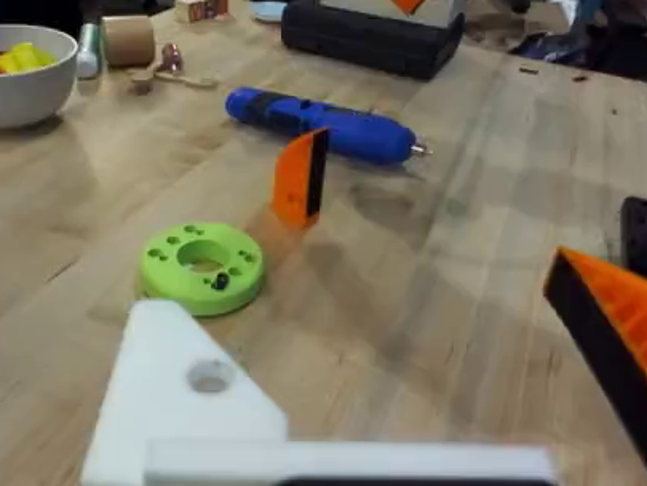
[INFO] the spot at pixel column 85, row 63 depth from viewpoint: 68.0 centimeters
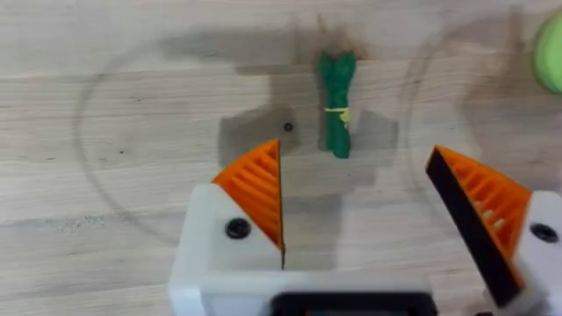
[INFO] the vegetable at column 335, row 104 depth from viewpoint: 31.1 centimeters
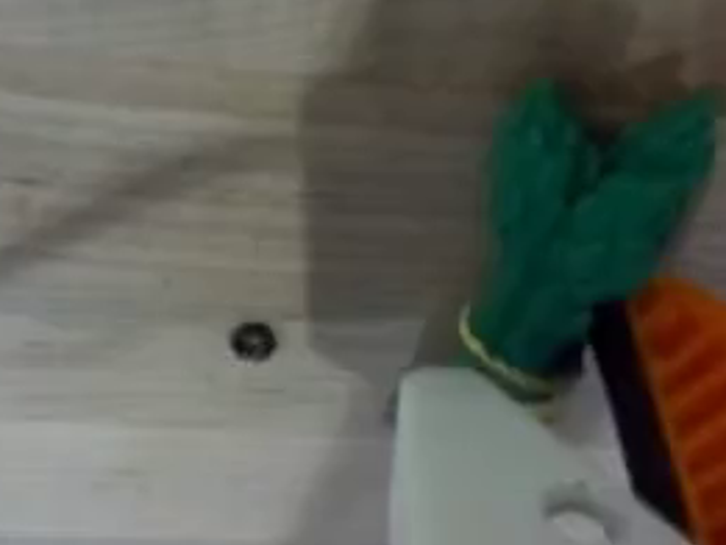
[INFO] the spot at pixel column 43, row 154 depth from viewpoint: 17.2 centimeters
